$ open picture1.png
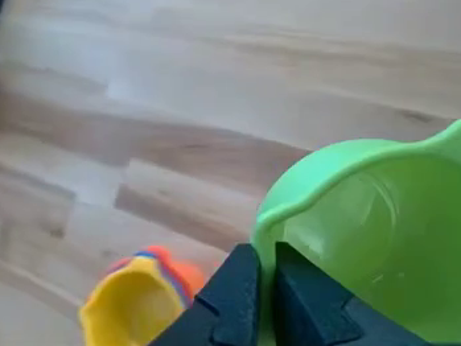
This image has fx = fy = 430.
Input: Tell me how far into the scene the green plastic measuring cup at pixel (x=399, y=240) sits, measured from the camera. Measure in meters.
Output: 0.136 m
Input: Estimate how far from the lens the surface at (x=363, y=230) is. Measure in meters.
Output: 0.137 m
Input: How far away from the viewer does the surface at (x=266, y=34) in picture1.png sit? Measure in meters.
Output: 0.339 m
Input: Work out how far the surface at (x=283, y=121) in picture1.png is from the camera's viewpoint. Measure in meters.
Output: 0.320 m
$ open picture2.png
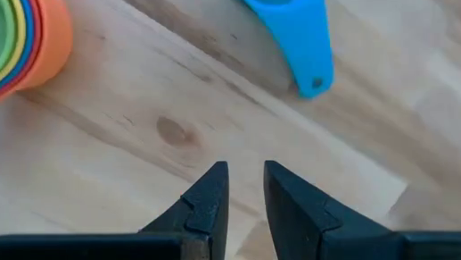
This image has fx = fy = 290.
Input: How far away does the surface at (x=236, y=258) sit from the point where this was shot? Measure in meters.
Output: 0.256 m
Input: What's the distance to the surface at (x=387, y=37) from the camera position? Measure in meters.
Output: 0.232 m
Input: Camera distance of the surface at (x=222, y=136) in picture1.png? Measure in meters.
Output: 0.335 m
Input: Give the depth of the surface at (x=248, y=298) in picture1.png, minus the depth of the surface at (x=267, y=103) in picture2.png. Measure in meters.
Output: -0.157 m
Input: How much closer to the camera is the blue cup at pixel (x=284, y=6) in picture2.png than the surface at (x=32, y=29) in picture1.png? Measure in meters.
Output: 0.244 m
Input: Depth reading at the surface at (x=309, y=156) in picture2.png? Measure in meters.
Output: 0.245 m
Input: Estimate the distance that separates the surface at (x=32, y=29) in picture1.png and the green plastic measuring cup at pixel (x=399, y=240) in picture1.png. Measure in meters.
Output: 0.427 m
